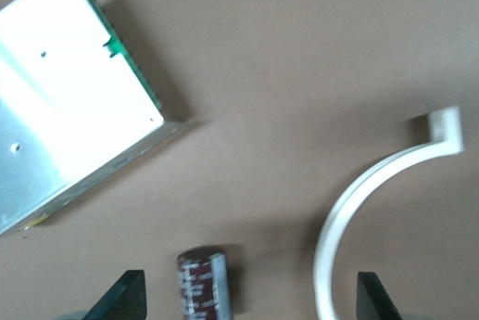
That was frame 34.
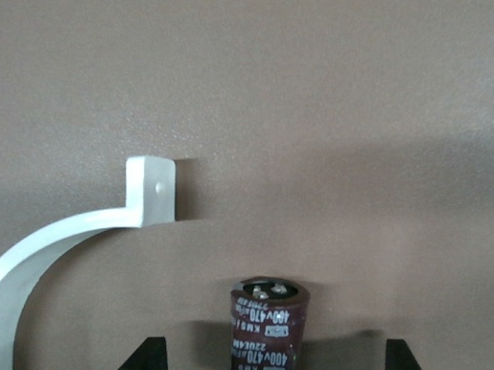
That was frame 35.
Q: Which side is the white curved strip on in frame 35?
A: left
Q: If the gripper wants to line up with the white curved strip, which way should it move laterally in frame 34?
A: right
